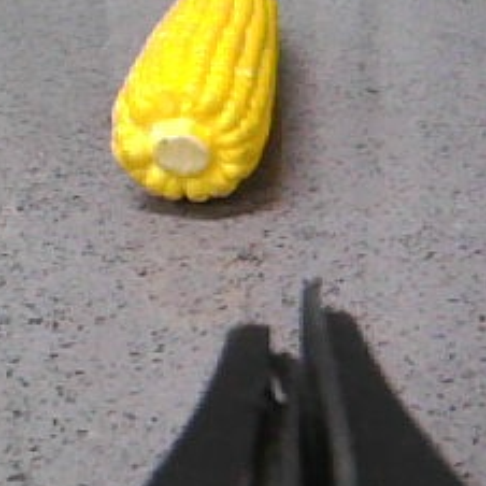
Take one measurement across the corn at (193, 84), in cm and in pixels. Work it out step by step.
Physical size ≈ 4.8 cm
Edges: (128, 79), (274, 92)
Size in the image = √((274 - 128)² + (92 - 79)²) = 147 px
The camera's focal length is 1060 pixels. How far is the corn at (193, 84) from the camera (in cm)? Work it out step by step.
Depth = focal length · physical size / size in the image = 1060 · 4.8 / 147 = 34.6 cm
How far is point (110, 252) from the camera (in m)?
0.323
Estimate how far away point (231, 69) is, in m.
0.343
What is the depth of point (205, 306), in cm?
29.5
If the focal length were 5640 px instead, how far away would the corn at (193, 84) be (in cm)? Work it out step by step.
Depth = focal length · physical size / size in the image = 5640 · 4.8 / 147 = 184.2 cm
